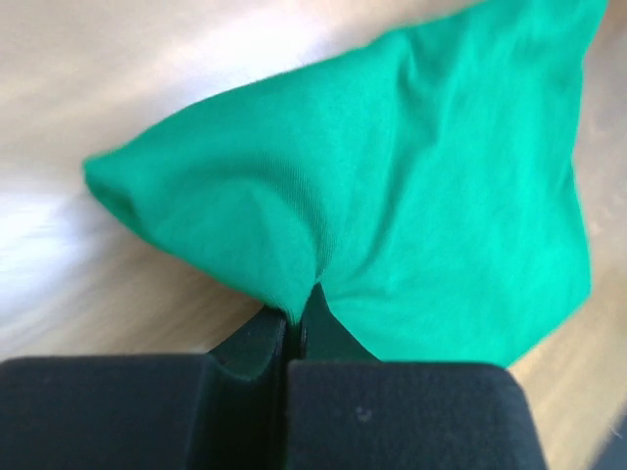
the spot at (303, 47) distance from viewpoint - 18.5 centimetres
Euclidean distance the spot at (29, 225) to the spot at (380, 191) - 14.7 centimetres
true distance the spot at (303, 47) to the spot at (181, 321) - 14.2 centimetres
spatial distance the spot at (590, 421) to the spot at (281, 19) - 38.8 centimetres
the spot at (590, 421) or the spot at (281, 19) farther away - the spot at (590, 421)
